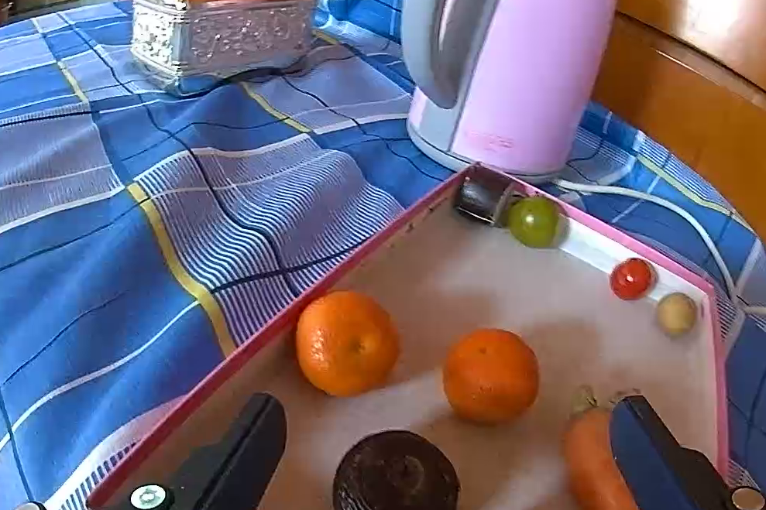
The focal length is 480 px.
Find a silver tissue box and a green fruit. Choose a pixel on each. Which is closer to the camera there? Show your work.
Silver tissue box: at (199, 33), depth ≈ 33.9 cm
Green fruit: at (534, 215), depth ≈ 29.3 cm
Depths: 29.3 < 33.9
Closer: green fruit
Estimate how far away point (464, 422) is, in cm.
18.9
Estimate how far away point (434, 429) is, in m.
0.182
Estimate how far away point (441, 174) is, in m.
0.360
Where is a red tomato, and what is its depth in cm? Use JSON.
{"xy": [633, 275], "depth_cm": 28.2}
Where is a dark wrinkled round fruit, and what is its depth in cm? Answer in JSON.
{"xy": [396, 487], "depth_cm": 13.5}
